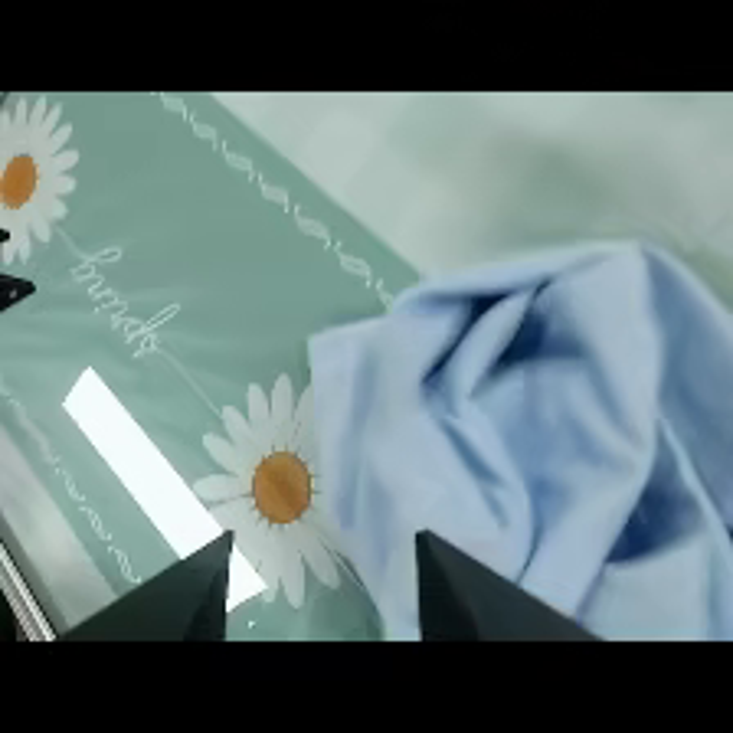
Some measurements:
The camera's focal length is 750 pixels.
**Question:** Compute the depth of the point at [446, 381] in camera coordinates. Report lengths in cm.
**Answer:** 34.7

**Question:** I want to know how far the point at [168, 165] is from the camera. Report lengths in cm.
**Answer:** 48.0

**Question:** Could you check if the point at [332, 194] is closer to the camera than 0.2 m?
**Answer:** No.

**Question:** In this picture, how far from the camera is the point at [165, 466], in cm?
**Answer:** 46.6

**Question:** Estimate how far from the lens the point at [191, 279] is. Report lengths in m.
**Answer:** 0.463

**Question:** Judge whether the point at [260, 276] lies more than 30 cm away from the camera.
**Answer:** Yes.

